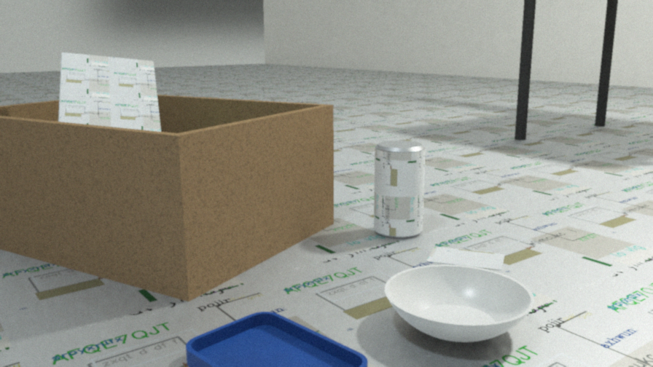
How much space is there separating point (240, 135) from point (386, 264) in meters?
0.23

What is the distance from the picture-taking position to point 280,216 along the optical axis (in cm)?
74.4

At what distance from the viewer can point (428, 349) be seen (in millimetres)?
519

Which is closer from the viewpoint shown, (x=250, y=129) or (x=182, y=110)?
(x=250, y=129)

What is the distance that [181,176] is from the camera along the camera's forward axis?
58.4 cm

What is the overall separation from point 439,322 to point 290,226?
309mm

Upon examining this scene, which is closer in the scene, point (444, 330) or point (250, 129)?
point (444, 330)

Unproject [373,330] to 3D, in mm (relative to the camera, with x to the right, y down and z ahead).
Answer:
(43, 134, 553)

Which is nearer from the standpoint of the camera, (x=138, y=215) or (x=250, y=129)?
(x=138, y=215)

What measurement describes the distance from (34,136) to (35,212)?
94mm

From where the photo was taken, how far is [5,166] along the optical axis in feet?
2.38

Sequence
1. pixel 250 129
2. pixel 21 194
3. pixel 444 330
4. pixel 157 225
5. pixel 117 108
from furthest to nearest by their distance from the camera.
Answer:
pixel 117 108 > pixel 21 194 > pixel 250 129 > pixel 157 225 > pixel 444 330

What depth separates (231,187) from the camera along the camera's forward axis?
2.142 feet

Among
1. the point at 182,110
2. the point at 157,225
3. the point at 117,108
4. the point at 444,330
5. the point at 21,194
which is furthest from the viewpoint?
the point at 182,110

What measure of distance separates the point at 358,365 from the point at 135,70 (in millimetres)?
552

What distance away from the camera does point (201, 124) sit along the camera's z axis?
0.94 meters

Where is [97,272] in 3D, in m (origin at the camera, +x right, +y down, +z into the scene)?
(-0.257, 0.100, 0.679)

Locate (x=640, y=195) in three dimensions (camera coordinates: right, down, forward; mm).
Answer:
(523, 20, 1010)

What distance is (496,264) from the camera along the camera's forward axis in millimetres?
706

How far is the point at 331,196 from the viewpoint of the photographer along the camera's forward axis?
2.789ft

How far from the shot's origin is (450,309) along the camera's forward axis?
22.97 inches

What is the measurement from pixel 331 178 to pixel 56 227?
35.5 centimetres

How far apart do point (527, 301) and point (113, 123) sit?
529 mm
